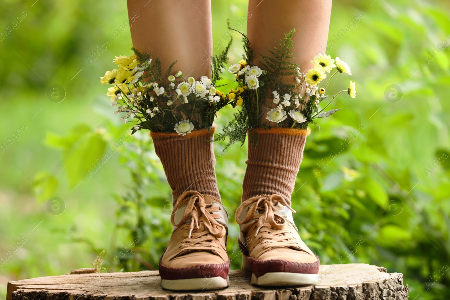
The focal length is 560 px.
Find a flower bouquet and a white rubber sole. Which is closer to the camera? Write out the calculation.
Flower bouquet: pixel (165, 95), depth ≈ 83.4 cm
White rubber sole: pixel (280, 277), depth ≈ 75.3 cm
Depths: 75.3 < 83.4
Closer: white rubber sole
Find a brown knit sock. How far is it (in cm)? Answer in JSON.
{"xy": [188, 161], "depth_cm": 86.1}
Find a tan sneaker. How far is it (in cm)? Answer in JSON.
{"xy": [196, 245], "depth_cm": 80.1}
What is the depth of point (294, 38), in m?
0.835
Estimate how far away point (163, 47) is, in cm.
83.4
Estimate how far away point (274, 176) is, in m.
0.865
